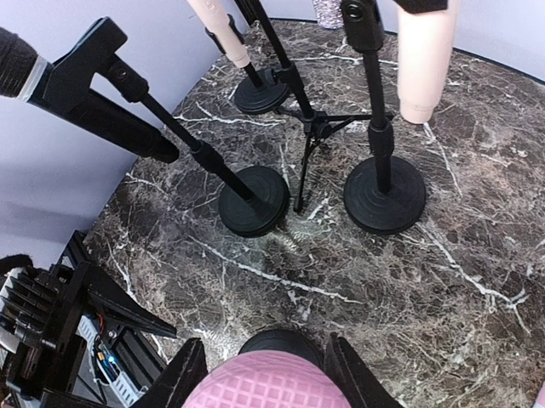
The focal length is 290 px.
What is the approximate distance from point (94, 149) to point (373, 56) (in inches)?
23.56

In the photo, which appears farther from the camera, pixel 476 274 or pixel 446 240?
pixel 446 240

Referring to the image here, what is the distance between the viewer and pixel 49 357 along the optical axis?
5.40 inches

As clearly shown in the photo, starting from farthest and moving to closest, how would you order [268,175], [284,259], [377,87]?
[268,175] → [284,259] → [377,87]

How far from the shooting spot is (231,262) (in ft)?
1.337

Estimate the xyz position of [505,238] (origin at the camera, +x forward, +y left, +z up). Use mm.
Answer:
(271, -294, -41)

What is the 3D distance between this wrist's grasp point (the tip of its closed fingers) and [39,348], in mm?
154

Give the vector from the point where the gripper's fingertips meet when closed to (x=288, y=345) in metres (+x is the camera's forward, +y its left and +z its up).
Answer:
(0.222, -0.027, -0.114)

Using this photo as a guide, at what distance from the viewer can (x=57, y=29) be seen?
0.383m

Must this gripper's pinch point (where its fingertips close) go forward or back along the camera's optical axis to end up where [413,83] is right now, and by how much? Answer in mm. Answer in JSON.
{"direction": "forward", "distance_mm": 58}

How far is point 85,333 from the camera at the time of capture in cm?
46.2

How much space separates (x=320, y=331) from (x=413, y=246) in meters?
0.152

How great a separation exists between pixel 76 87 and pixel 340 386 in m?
0.237

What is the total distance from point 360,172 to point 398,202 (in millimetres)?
65

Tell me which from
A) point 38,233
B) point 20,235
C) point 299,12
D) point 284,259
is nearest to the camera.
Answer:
point 284,259

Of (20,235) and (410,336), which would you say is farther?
(20,235)

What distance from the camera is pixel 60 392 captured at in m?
0.125

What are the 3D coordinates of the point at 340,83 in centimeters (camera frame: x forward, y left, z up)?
(46.2, -13.0, 20.8)

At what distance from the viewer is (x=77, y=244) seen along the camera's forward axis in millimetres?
578

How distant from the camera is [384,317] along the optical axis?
11.81 inches

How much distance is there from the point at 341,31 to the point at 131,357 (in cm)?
73.4

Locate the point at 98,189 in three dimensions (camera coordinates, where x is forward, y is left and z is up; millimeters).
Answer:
(608, 390, 36)

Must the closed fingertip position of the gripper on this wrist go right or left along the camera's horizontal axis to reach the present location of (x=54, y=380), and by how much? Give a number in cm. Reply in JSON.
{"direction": "left", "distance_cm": 14.4}

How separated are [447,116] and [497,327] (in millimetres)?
297

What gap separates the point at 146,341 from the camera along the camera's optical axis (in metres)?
0.406

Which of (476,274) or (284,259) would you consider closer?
(476,274)

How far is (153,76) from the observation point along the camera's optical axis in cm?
59.7
